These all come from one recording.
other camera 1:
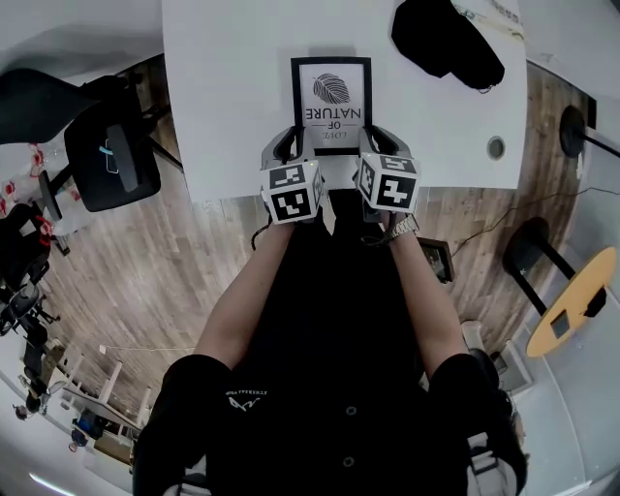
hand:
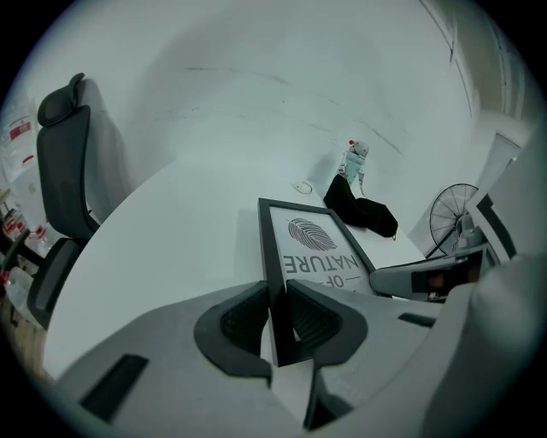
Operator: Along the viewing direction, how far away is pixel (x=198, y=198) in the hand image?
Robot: Depth: 257 millimetres.
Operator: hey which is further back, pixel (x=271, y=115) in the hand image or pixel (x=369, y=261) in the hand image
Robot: Pixel (x=271, y=115) in the hand image is the farther one.
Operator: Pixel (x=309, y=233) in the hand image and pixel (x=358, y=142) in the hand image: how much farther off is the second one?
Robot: Approximately 183 millimetres.
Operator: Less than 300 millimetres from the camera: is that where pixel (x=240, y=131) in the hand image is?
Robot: no
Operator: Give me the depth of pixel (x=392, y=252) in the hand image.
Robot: Roughly 291 millimetres from the viewpoint.
